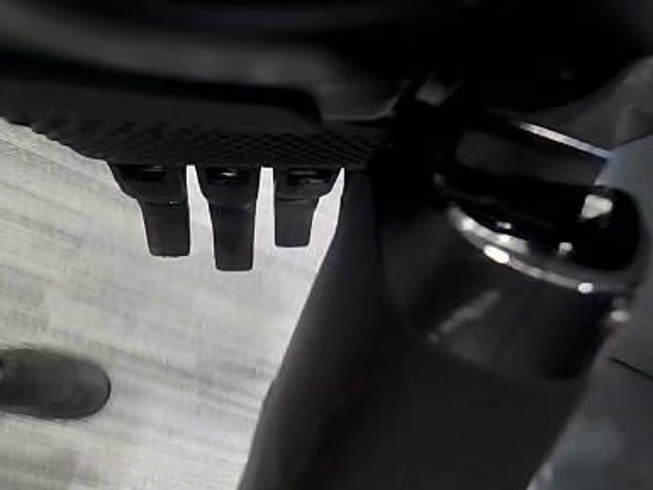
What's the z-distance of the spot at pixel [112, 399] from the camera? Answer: Approximately 51.4cm.
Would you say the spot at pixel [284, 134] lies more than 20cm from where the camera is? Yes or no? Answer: No.
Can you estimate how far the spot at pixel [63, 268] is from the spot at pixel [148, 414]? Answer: Approximately 17.6cm.
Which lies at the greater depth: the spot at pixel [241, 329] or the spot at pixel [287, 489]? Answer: The spot at pixel [241, 329].
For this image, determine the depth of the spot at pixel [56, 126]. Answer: Approximately 7.2cm.
